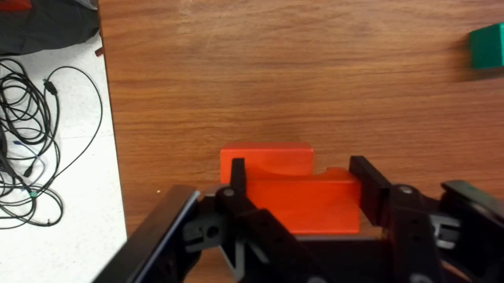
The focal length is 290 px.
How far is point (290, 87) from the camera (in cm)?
24.5
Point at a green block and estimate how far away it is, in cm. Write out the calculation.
Location: (487, 46)
Edge pixels: (486, 26), (486, 68)
Span in the image = 68 − 26 = 42 px
Real span ≈ 3.0 cm
Distance from the camera = focal length × real span ÷ span in the image = 290 × 3.0 ÷ 42 = 20.7 cm
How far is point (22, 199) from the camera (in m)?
1.137
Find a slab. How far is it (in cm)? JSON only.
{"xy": [272, 159], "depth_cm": 16.8}
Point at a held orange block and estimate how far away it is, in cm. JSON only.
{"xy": [302, 204], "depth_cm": 14.9}
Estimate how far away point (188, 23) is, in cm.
24.2
